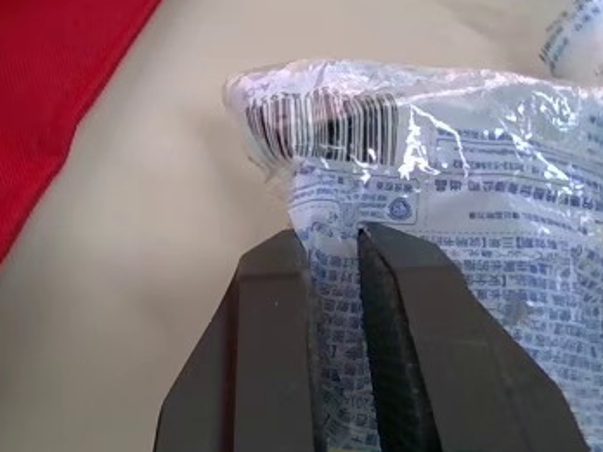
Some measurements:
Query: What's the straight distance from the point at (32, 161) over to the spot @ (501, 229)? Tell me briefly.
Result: 3.0 inches or so.
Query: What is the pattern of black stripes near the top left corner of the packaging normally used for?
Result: Scanning to identify the product
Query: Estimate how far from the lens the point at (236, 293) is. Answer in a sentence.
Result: It's 3.0 inches away.
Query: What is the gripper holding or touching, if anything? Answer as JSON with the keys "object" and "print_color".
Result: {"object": "plastic packet", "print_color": "blue"}
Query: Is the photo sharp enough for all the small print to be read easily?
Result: No, it's slightly blurry
